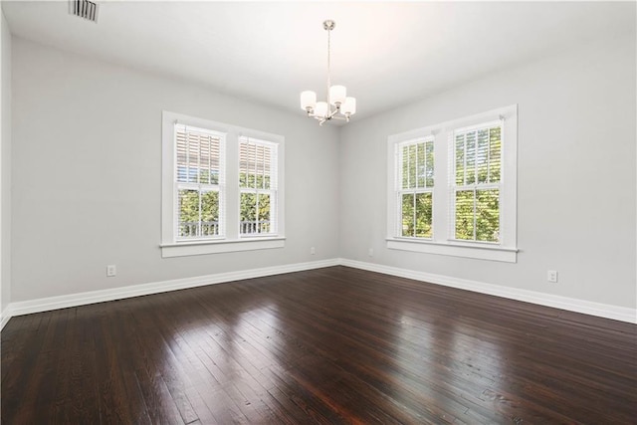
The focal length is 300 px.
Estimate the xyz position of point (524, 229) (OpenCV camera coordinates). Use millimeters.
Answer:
(2553, 210, 3713)

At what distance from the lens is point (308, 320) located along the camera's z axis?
9.80ft

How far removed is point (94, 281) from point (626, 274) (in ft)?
19.1

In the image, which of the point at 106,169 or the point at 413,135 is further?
the point at 413,135

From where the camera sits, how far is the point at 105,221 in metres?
3.64

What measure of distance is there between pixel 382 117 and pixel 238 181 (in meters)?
2.82

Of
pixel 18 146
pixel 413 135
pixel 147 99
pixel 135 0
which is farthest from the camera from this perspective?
pixel 413 135

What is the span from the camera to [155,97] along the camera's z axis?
404cm

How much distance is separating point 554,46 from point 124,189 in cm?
533

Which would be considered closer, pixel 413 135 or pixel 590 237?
pixel 590 237

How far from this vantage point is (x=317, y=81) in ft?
13.7

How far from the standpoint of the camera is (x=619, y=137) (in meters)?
3.06

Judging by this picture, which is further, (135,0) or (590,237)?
(590,237)

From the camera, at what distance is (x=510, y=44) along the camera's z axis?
3.28 meters

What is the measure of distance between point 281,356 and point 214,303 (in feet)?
5.39

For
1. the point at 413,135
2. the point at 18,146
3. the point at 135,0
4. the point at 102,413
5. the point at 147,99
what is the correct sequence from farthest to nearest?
the point at 413,135
the point at 147,99
the point at 18,146
the point at 135,0
the point at 102,413

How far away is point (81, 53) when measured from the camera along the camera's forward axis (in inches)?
137

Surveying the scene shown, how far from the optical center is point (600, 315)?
313cm

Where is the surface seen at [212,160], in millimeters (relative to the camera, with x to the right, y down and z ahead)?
(-1623, -793, 4578)

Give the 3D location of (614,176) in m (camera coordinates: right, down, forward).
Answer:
(3.06, -0.37, 3.09)

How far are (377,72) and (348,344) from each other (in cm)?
332

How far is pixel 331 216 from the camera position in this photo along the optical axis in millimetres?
6164

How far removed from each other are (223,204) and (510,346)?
397 cm
